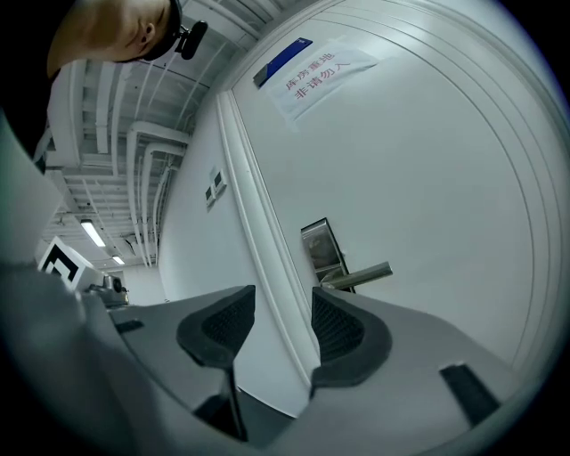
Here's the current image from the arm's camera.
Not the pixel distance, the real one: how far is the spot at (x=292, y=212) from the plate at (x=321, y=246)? About 0.112 meters.
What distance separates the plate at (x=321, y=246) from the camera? About 0.288 meters from the camera.
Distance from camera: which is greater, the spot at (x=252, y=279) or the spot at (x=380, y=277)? It would be the spot at (x=252, y=279).
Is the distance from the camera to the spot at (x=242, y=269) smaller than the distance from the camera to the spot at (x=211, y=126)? yes
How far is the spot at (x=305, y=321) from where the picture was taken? Close to 0.316 meters.
